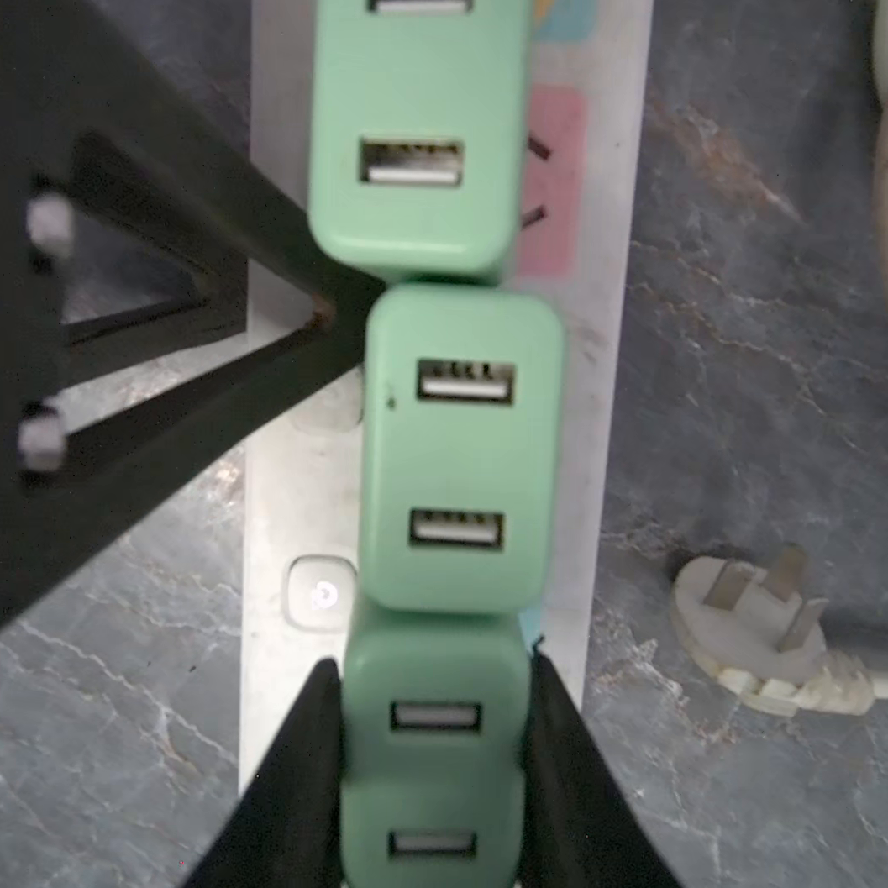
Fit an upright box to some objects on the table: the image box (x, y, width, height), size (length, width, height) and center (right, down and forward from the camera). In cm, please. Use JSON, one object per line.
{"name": "white power plug", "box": [671, 546, 203, 171], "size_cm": [4.6, 3.2, 2.1], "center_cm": [8.1, 4.3, 15.5]}

